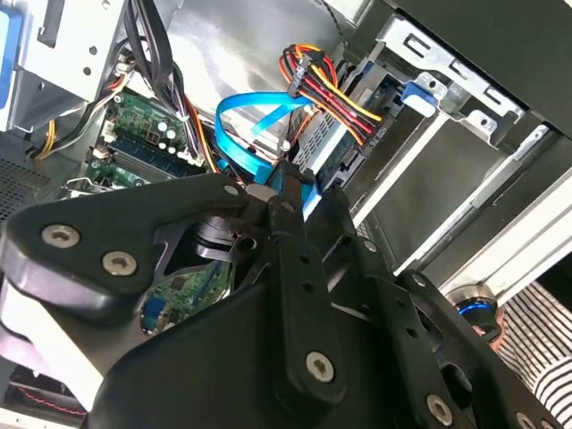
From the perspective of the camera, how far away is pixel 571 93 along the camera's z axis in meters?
0.157

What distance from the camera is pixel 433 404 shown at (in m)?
0.066

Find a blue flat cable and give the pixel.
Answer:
(222, 131)

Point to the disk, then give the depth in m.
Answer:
(333, 150), 0.203 m

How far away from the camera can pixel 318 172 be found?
0.209 meters

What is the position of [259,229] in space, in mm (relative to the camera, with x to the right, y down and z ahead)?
(-8, 5, 110)

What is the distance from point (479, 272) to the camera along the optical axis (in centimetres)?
44.9

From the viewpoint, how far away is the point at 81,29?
0.490ft

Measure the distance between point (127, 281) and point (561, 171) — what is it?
0.674 feet

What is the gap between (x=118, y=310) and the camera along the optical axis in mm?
65

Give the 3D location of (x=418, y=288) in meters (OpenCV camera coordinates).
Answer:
(0.043, 0.024, 0.113)

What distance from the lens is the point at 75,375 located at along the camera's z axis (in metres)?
0.062

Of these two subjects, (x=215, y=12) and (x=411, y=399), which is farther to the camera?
(x=215, y=12)

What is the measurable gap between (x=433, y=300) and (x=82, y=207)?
0.326ft

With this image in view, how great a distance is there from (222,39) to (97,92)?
6.55 inches

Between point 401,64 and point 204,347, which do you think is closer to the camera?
point 204,347

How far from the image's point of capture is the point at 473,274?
0.451m

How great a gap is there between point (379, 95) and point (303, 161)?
0.065m

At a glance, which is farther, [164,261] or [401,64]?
[401,64]
